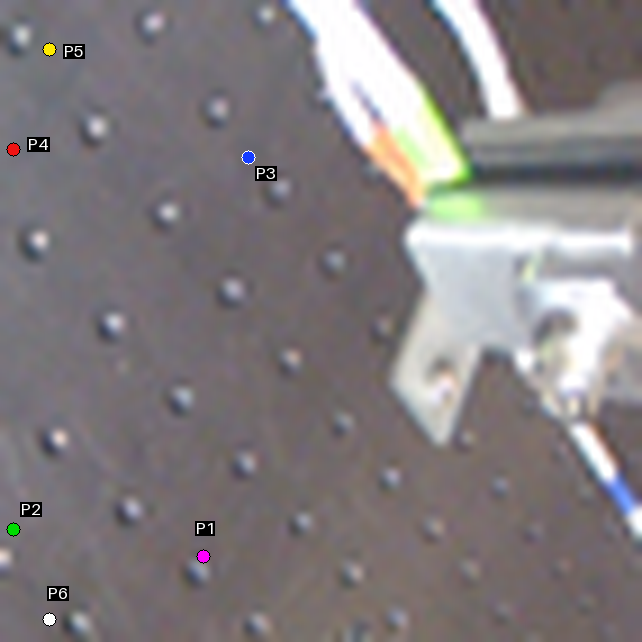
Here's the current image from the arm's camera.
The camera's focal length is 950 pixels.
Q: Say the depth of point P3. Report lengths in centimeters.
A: 24.6
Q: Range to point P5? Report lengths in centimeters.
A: 20.7
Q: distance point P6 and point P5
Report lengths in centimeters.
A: 10.1
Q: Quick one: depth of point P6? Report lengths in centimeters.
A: 21.8
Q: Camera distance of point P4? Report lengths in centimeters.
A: 20.4
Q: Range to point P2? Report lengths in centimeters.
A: 21.0
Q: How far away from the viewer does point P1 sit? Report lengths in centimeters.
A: 24.6
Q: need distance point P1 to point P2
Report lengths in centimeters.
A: 5.5
